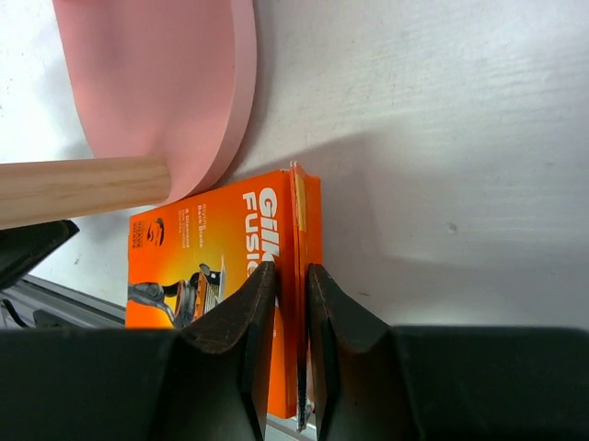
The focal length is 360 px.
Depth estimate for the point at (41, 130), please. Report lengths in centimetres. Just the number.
38.8
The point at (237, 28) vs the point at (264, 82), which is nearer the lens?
point at (237, 28)
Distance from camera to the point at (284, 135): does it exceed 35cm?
no
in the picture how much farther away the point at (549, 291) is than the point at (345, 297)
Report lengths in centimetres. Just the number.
3.3
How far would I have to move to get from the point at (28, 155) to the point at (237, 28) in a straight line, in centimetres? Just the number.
38.8
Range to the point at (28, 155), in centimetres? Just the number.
42.7
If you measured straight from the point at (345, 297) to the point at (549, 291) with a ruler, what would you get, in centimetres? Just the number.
8.9
